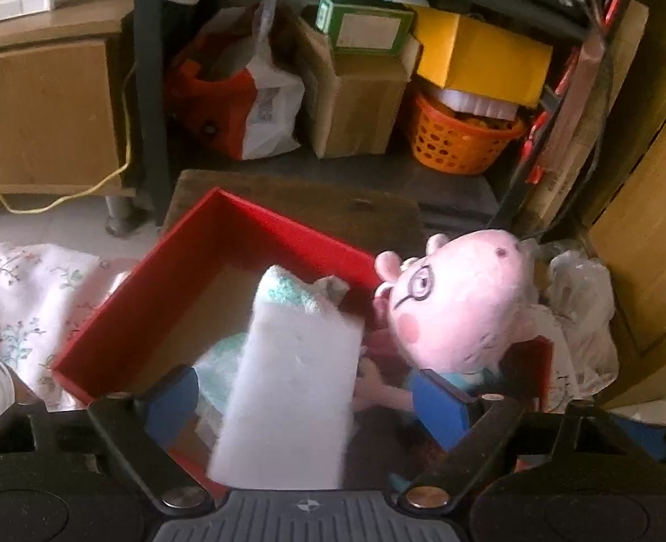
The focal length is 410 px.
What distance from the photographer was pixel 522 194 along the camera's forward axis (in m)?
0.605

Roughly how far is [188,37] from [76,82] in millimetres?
175

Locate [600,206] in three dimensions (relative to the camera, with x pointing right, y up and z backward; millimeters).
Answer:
(524, 127, -679)

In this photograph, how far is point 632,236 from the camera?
1.942ft

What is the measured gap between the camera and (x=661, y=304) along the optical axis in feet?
1.698

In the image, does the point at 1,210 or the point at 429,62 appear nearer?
the point at 429,62

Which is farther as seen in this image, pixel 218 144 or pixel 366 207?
pixel 218 144

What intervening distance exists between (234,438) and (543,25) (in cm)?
52.7

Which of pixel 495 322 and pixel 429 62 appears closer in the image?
pixel 495 322

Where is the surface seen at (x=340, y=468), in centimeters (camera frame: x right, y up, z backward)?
(0.4, -8.9, -17.2)

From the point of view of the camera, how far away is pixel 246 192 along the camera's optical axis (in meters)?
0.412

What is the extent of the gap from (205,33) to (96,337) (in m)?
0.482

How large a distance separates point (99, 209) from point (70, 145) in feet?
0.708

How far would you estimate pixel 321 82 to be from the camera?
21.97 inches

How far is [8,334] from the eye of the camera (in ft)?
0.811

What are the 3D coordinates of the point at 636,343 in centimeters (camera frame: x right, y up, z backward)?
(52.6, -11.9, -56.2)

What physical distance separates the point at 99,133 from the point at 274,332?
17.24 inches

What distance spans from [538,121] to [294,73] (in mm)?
383

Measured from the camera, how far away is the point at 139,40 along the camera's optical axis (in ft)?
1.234

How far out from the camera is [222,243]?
324mm

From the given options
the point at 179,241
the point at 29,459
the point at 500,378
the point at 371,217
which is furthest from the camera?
the point at 371,217

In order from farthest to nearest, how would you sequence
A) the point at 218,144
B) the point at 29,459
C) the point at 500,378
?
the point at 218,144
the point at 500,378
the point at 29,459

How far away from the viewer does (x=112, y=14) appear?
368mm
